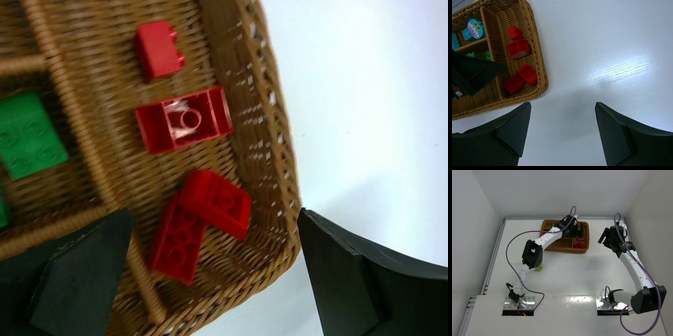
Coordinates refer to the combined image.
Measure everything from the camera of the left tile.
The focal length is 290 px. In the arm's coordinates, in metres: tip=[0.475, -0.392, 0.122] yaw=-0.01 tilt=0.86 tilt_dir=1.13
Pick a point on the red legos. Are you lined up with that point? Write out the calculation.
Red legos: at (186, 118)
Spot straight below the gripper: (167, 191)
Offset right in the picture ≈ 0.002 m
Offset up in the picture ≈ 0.053 m
Picture right, in the arm's axes = (cos(yaw), sin(yaw)) = (cos(-0.01), sin(-0.01)) = (1.000, -0.010)
Picture up, in the arm's axes = (-sin(yaw), cos(yaw)) = (0.010, 1.000)
Move = offset right × picture right + offset up × picture up = 0.002 × (1.000, -0.010) + 0.053 × (0.010, 1.000) = (0.003, 0.053) m
Target = tip + move = (0.475, -0.392) + (0.003, 0.053) = (0.478, -0.339) m
Length of the move = √(0.003² + 0.053²) = 0.053 m
Lined up (within 0.02 m)? 0.053 ≥ 0.02, so no
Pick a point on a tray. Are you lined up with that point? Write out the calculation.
Tray: at (272, 148)
Spot straight below the gripper: (167, 191)
Offset right in the picture ≈ 0.065 m
Offset up in the picture ≈ 0.033 m
Picture right, in the arm's axes = (cos(yaw), sin(yaw)) = (cos(-0.01), sin(-0.01)) = (1.000, -0.010)
Picture up, in the arm's axes = (-sin(yaw), cos(yaw)) = (0.010, 1.000)
Move = offset right × picture right + offset up × picture up = 0.065 × (1.000, -0.010) + 0.033 × (0.010, 1.000) = (0.065, 0.032) m
Target = tip + move = (0.475, -0.392) + (0.065, 0.032) = (0.540, -0.360) m
Length of the move = √(0.065² + 0.032²) = 0.072 m
Lined up (within 0.02 m)? 0.072 ≥ 0.02, so no
